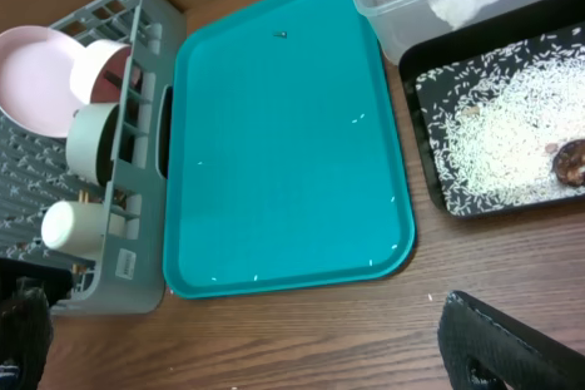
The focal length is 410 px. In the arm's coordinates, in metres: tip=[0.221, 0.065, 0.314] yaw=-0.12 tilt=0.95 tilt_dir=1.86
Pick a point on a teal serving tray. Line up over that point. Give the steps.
Teal serving tray: pixel (289, 216)
Going straight down, the gripper lands at: (424, 336)
Offset right in the picture ≈ -0.124 m
Offset up in the picture ≈ 0.127 m
Picture right, in the arm's axes = (cos(yaw), sin(yaw)) = (cos(-0.12), sin(-0.12)) = (0.993, -0.120)
Picture up, in the arm's axes = (-sin(yaw), cos(yaw)) = (0.120, 0.993)
Move = offset right × picture right + offset up × picture up = -0.124 × (0.993, -0.120) + 0.127 × (0.120, 0.993) = (-0.108, 0.141) m
Goal = tip + move = (0.221, 0.065) + (-0.108, 0.141) = (0.113, 0.206) m
Distance to move = √((-0.108)² + 0.141²) = 0.178 m
Lined up to begin with (within 0.02 m)? 0.178 ≥ 0.02, so no
